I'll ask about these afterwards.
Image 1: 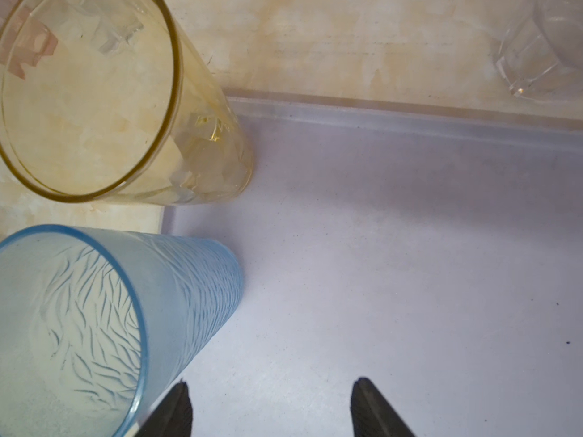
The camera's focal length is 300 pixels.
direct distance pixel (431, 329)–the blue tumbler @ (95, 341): 0.213 m
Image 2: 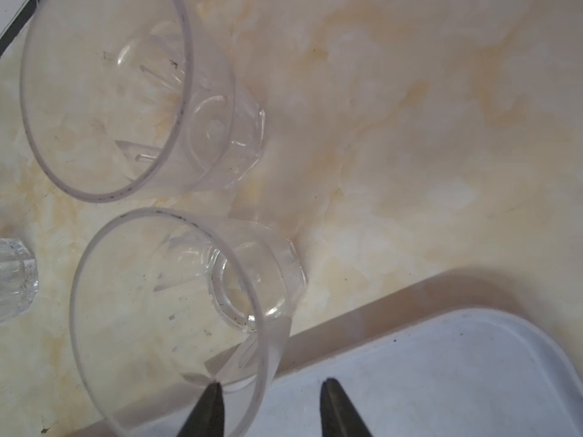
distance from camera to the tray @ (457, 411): 0.153 m
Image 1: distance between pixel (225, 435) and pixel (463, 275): 0.212 m
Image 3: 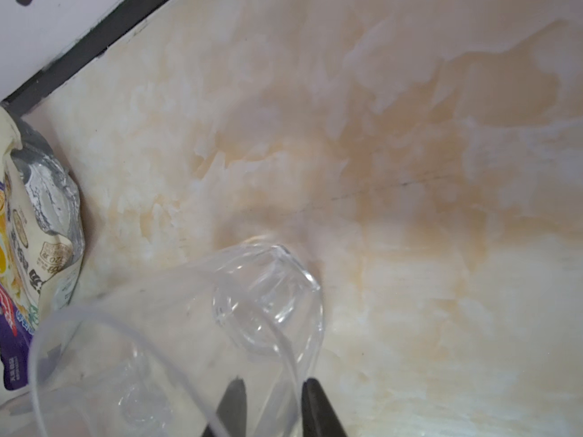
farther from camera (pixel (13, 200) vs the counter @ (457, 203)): pixel (13, 200)
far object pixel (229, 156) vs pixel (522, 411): pixel (229, 156)
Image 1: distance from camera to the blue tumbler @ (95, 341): 0.159 m
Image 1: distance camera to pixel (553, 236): 0.206 m
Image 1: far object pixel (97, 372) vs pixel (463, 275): pixel (463, 275)
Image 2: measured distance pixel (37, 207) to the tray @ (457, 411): 0.327 m
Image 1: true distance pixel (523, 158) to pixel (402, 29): 0.119 m
